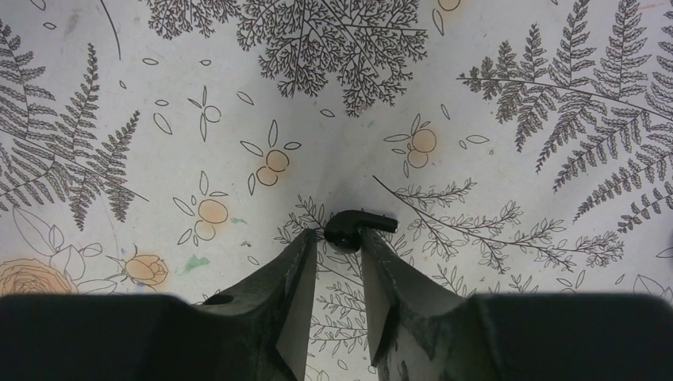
The point at (325, 284) appears at a camera distance of 160 millimeters.
The point at (366, 164) and the point at (335, 293) are 63 millimeters apart.
The distance from the camera to the point at (335, 293) is 161 millimeters.
Relative to the camera, the point at (545, 208) sits at a depth of 150 millimeters.
The distance from the camera to the point at (366, 164) is 143 millimeters.
